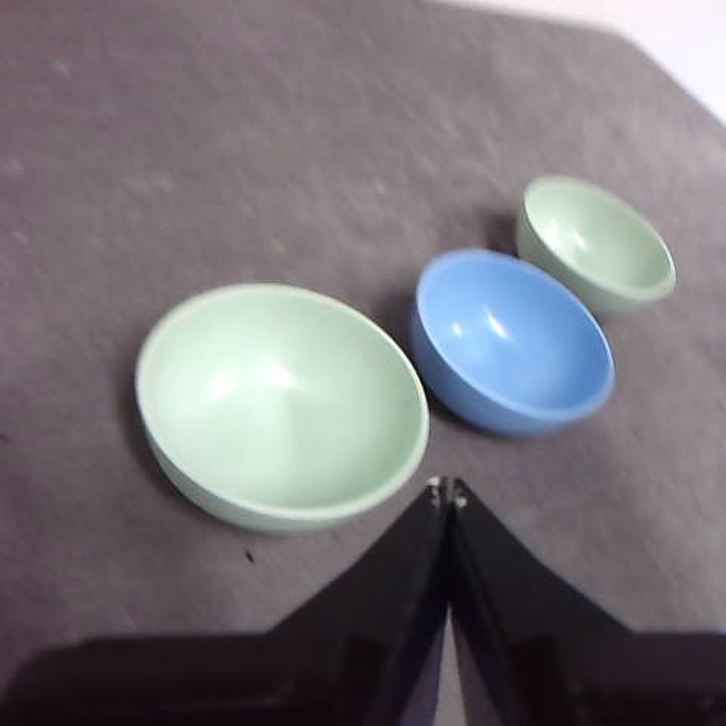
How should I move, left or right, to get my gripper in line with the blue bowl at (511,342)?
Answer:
right
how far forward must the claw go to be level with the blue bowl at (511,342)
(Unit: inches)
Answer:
14.3 in
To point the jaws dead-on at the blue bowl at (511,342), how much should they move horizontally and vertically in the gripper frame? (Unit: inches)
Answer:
1.8 in to the right and 3.5 in down
